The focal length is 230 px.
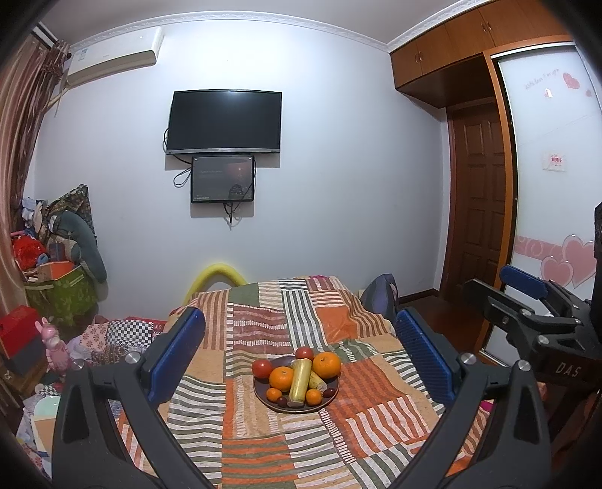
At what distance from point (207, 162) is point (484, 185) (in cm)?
222.3

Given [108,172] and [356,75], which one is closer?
[108,172]

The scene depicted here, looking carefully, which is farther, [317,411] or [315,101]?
[315,101]

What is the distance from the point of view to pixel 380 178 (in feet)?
5.70

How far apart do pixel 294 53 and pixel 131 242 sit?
5.873 feet

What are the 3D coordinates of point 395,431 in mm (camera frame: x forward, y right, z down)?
(290, 171, 344)

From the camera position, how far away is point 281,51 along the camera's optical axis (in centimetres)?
129.0

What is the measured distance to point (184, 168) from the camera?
1.28m

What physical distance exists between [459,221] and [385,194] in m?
0.88

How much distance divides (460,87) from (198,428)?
2452 millimetres

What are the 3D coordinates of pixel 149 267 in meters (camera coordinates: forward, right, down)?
(1.301, -1.021, 0.167)

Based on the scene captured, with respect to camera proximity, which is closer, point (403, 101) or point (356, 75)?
point (356, 75)

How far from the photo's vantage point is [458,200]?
6.134 feet

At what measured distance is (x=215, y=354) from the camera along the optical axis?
1.805 feet

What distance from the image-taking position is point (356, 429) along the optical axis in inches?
12.08

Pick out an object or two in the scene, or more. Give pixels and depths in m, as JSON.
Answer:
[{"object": "small screen", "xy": [223, 179], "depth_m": 1.298}, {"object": "striped patchwork cloth", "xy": [376, 414], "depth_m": 0.335}, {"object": "TV", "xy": [224, 122], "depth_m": 1.238}, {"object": "yellow-green corn cob", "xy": [300, 381], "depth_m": 0.416}, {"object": "dark round plate", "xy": [263, 400], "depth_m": 0.402}]

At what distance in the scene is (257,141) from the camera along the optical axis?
1.33 m

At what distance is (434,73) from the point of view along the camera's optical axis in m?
1.19
